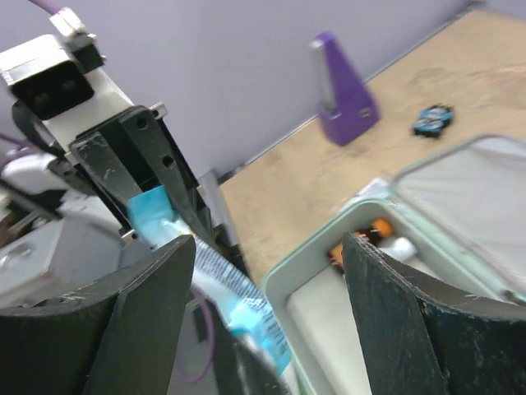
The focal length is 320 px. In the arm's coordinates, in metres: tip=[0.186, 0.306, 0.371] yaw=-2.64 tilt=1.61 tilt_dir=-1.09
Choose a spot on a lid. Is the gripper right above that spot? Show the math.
Lid: at (468, 188)
Where the gripper would land: (409, 392)
Gap right in the picture ≈ 0.146 m
Gap up in the picture ≈ 0.207 m
Picture right, in the arm's axes = (cos(yaw), sin(yaw)) = (cos(-2.64), sin(-2.64)) = (-0.877, -0.481)
Picture up, in the arm's axes = (-sin(yaw), cos(yaw)) = (0.481, -0.877)
Move = gap right × picture right + gap up × picture up = 0.146 × (-0.877, -0.481) + 0.207 × (0.481, -0.877) = (-0.028, -0.252) m
New position = tip + move = (0.186, 0.306) + (-0.028, -0.252) = (0.158, 0.054) m
Distance to move = √((-0.028)² + (-0.252)²) = 0.254 m
Lined up (within 0.02 m)? 0.254 ≥ 0.02, so no
